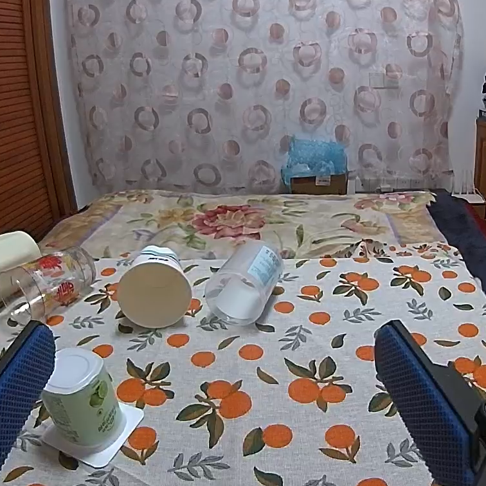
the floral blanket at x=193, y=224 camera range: 138 cm
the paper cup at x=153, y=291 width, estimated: 7 cm
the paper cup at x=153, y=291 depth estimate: 37 cm
